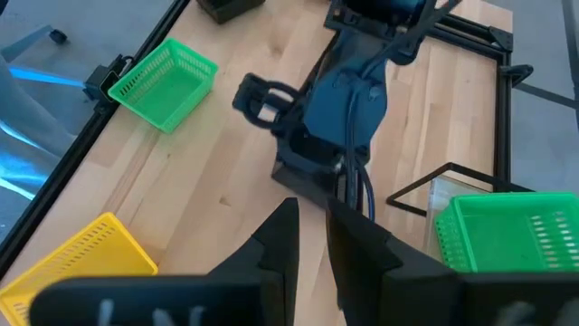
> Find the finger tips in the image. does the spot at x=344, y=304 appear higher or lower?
In the image, the spot at x=344, y=304 appears lower than the finger tips.
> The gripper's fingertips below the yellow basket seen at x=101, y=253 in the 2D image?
No.
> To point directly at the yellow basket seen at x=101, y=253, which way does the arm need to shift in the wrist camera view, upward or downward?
That's a move down.
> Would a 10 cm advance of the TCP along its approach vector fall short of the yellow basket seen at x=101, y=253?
yes
